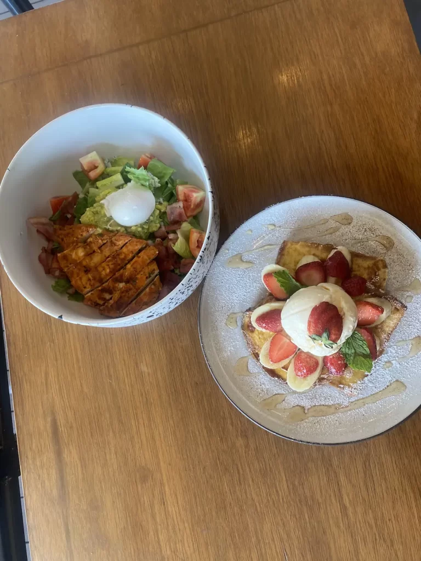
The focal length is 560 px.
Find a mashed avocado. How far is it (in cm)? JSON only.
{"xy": [114, 226], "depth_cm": 64.1}
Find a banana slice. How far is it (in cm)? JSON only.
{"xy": [302, 381], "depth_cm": 61.5}
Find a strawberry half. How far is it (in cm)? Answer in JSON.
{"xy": [325, 321], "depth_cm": 57.7}
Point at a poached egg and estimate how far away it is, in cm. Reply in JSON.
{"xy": [130, 205], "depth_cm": 62.6}
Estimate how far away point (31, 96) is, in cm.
75.4
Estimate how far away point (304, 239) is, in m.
0.66
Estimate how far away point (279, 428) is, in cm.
61.7
